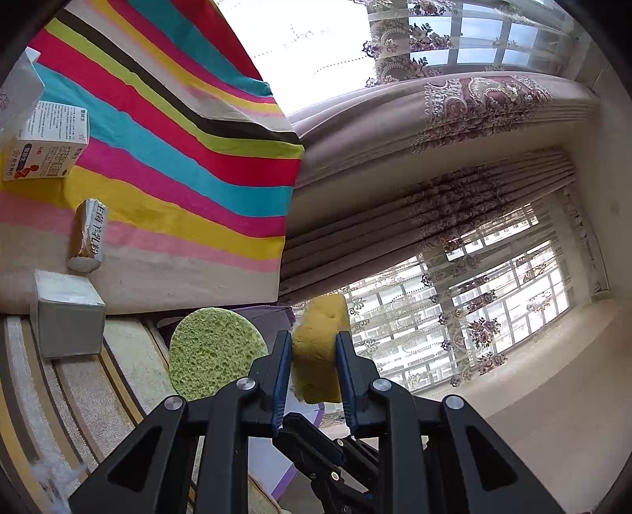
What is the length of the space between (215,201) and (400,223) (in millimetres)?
855

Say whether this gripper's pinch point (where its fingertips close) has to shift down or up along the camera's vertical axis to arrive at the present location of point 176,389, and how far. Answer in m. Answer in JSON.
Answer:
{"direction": "down", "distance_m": 0.050}

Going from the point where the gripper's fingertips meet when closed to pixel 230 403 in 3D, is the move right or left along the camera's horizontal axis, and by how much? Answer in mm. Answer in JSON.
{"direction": "left", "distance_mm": 27}

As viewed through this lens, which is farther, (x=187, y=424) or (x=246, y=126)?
(x=246, y=126)

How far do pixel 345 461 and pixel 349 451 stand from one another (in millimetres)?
11

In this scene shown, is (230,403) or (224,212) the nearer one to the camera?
(230,403)

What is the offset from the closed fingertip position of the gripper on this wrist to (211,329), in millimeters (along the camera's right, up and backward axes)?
(-72, -6, -33)

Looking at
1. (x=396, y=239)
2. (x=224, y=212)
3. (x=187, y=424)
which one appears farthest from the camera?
(x=396, y=239)

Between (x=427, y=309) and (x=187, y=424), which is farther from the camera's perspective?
(x=427, y=309)

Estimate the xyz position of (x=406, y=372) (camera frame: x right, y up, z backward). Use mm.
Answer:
(481, -500, -1098)

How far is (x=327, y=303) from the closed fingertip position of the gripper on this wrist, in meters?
0.03

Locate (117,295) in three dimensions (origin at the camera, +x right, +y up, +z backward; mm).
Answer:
(-151, -17, -144)

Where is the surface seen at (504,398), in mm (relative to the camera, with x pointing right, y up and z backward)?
(864, -559, -726)

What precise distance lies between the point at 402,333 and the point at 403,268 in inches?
12.72

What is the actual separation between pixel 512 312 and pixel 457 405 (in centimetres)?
135.4

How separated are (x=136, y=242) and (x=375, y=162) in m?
0.75

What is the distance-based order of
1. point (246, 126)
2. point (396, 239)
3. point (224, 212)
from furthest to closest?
point (396, 239), point (246, 126), point (224, 212)

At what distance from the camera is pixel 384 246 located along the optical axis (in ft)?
3.32

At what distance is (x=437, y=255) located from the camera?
3.715 ft

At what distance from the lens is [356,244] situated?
3.420 ft

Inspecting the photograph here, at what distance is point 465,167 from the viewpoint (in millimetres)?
957

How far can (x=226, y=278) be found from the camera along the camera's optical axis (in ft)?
1.05

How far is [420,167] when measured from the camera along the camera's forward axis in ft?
2.84

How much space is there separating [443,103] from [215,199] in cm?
58.6

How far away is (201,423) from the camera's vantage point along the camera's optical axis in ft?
0.21

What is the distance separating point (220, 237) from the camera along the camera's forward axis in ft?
1.12

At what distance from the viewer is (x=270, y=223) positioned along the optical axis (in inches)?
18.95
